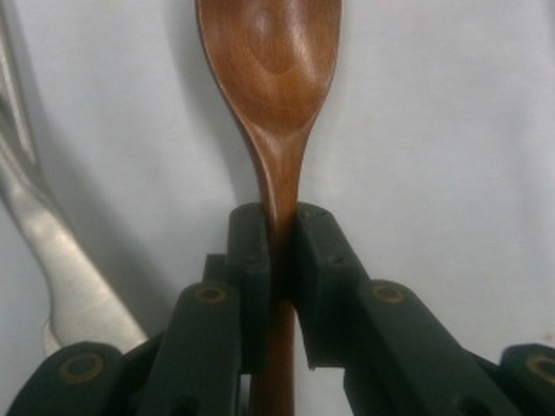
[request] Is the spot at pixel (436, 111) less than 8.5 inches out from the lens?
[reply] Yes
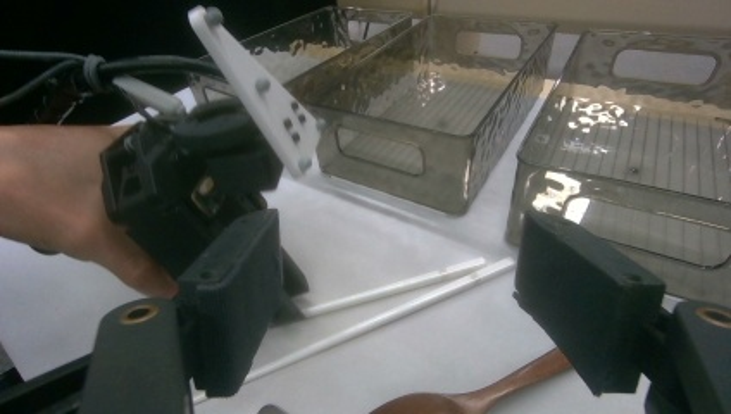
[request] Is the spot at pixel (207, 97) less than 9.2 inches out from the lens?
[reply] No
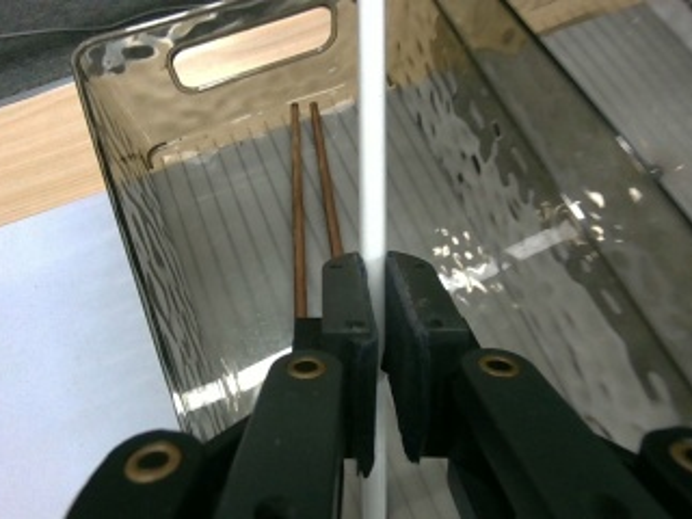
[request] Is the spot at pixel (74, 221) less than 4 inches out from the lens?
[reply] No
